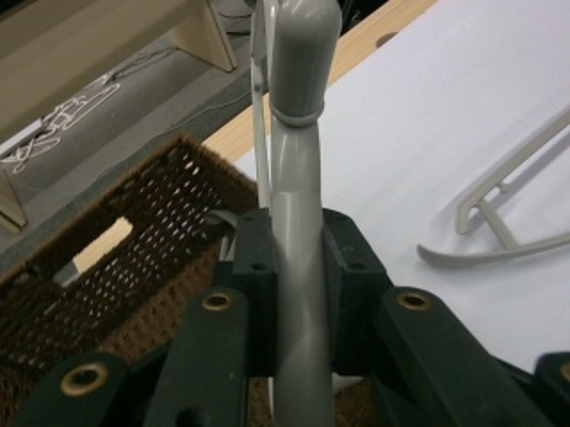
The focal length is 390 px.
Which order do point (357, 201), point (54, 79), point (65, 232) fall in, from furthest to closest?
point (54, 79) → point (357, 201) → point (65, 232)

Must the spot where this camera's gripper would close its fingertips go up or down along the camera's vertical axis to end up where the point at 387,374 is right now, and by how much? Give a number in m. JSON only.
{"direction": "down", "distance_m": 0.023}

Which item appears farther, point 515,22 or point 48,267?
point 515,22

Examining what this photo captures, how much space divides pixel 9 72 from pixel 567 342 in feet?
5.23

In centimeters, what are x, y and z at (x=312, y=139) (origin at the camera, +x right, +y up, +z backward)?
(0.8, 2.2, -11.7)

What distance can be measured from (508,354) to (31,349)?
39.3 centimetres

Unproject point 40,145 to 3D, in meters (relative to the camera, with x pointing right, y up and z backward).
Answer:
(-1.256, 0.352, -1.895)

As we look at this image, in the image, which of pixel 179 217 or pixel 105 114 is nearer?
pixel 179 217

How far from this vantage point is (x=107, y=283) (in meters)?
0.36

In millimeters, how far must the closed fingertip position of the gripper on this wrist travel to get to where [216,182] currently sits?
251

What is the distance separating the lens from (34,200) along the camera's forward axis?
1637mm

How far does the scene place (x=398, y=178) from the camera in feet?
1.33

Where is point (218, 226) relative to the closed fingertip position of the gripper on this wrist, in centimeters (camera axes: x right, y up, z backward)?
(-7.3, -0.6, -29.1)

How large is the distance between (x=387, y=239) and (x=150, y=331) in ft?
0.79

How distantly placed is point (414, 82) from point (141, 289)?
39.9 centimetres

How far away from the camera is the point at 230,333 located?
0.06m

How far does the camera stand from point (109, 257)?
0.35m

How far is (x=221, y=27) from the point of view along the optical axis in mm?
1659

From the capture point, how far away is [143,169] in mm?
327

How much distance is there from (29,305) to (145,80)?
1.93 meters

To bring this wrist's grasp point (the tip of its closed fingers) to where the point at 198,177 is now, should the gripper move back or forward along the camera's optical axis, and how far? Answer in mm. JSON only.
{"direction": "forward", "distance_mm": 254}

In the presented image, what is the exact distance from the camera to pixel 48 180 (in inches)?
66.65

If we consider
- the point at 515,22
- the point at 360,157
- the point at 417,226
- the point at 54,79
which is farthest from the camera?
the point at 54,79

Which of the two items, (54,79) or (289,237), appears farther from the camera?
(54,79)

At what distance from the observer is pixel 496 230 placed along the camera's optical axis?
13.11 inches

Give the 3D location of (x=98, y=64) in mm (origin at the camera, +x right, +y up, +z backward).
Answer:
(-716, 573, -1437)
